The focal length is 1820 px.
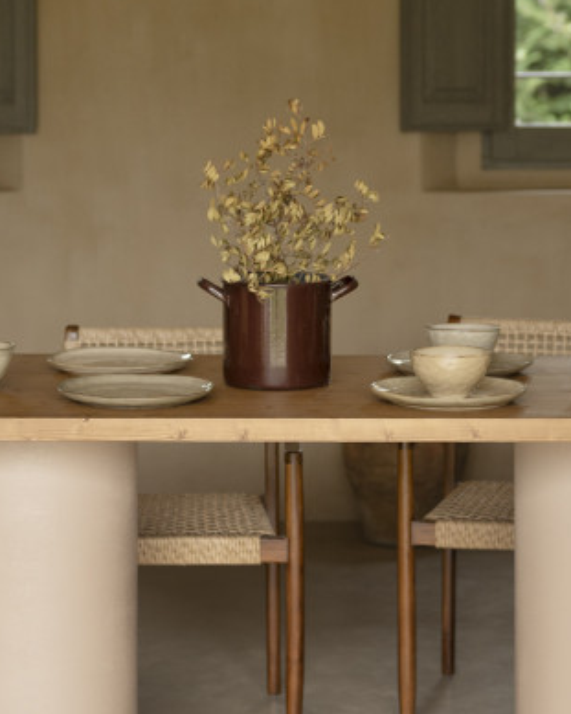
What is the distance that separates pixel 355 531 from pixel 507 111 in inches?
60.3

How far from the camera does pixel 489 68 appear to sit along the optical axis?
20.3ft

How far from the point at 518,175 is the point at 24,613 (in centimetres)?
346

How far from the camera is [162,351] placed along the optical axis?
3931 mm

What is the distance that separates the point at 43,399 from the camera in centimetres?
339

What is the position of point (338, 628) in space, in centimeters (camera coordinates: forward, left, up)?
(488, -14, -71)

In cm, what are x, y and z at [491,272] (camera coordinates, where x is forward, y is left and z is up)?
(624, -70, 29)

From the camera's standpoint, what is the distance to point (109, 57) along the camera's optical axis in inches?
242

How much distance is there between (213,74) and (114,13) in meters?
0.39

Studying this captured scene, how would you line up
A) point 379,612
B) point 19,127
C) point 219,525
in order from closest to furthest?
point 219,525 → point 379,612 → point 19,127

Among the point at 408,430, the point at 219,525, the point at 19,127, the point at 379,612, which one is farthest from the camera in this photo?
the point at 19,127

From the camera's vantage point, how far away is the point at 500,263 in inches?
245

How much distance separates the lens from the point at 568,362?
3914 mm

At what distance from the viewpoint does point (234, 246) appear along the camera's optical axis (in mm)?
3575

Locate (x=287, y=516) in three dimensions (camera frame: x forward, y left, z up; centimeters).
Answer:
(383, 0, -33)

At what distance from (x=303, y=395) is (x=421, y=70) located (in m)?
2.87

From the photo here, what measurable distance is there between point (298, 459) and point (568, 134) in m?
2.94

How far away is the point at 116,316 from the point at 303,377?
2.74m

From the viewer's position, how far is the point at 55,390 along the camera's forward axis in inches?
138

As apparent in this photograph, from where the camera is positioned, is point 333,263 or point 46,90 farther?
point 46,90

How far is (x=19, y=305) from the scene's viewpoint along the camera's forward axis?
6.24 m

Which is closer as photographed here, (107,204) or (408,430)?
(408,430)

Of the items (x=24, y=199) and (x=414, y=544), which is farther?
(x=24, y=199)
